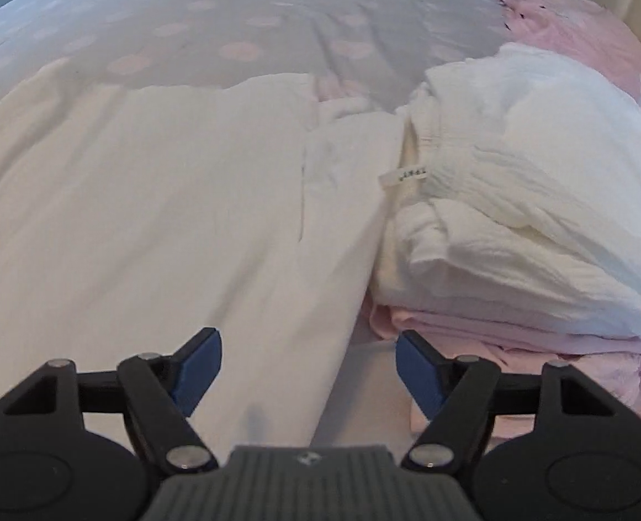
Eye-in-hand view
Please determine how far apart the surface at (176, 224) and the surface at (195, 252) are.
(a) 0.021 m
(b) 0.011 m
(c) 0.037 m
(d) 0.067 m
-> c
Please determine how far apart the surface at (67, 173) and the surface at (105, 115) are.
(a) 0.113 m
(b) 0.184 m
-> a
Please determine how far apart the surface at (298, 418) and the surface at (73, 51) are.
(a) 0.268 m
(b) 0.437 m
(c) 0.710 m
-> c
